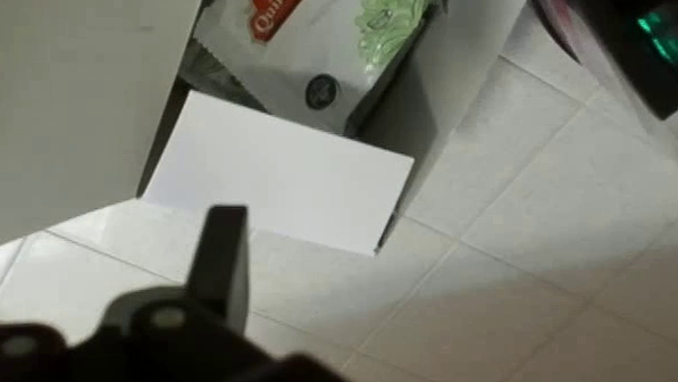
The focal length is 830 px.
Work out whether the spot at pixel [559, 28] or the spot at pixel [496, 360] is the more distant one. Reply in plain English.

Looks like the spot at pixel [496, 360].

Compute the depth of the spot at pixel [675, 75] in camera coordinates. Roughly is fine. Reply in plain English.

It's roughly 29 cm from the lens.

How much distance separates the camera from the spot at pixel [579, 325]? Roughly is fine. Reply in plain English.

Approximately 56 cm.

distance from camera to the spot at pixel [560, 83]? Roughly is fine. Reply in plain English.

Roughly 44 cm from the viewpoint.

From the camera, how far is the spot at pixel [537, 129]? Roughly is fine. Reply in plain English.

About 46 cm.

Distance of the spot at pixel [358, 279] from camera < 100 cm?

Yes

